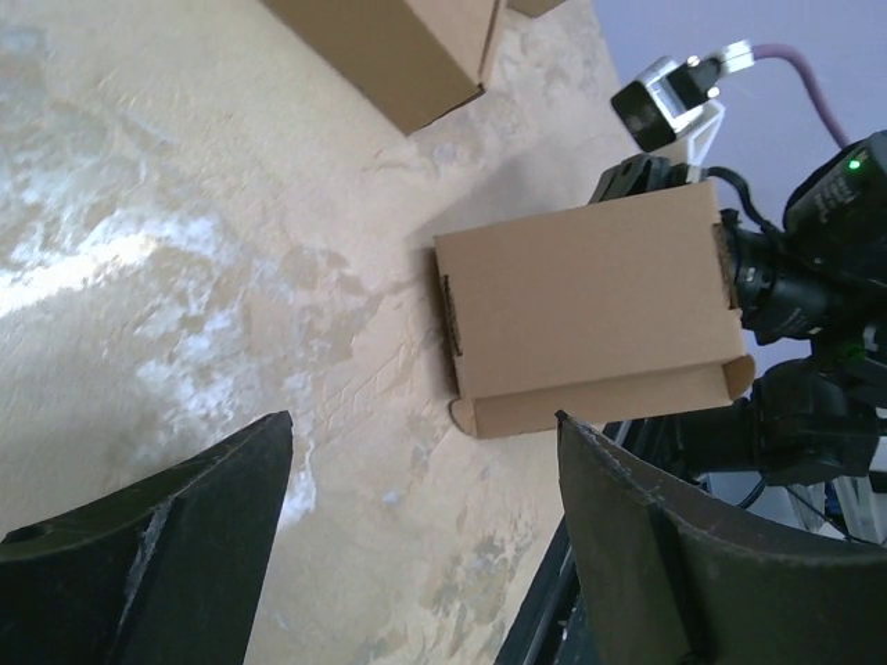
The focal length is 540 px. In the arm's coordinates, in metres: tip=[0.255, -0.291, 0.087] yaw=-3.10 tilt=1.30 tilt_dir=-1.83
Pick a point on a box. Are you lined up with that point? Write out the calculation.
Box: pixel (592, 312)
Where the gripper would land if lowered straight down: (275, 449)
Offset right in the picture: about 0.108 m
Offset up in the picture: about 0.065 m
Picture right, in the arm's axes = (cos(yaw), sin(yaw)) = (cos(-3.10), sin(-3.10)) = (-0.999, -0.042)
Picture up, in the arm's axes = (-sin(yaw), cos(yaw)) = (0.042, -0.999)
Move = offset right * picture right + offset up * picture up = 0.108 * (-0.999, -0.042) + 0.065 * (0.042, -0.999) = (-0.105, -0.069) m
Target = tip + move = (0.255, -0.291) + (-0.105, -0.069) = (0.150, -0.360) m
Length of the move = sqrt((-0.105)^2 + (-0.069)^2) = 0.126 m
Lined up (within 0.02 m)? 0.126 >= 0.02, so no
